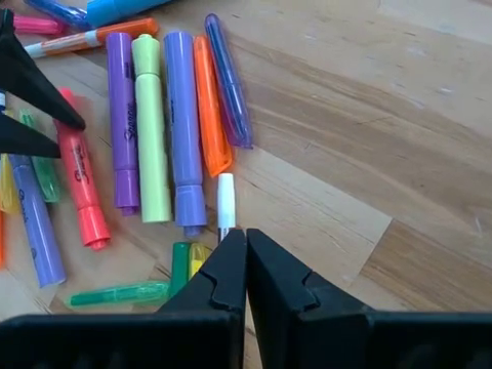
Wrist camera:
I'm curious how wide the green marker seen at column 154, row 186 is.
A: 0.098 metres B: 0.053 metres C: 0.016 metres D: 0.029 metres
C: 0.016 metres
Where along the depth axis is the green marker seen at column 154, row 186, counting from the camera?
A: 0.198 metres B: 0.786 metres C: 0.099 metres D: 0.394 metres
A: 0.198 metres
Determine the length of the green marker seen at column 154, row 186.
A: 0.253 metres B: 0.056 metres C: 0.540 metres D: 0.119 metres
D: 0.119 metres
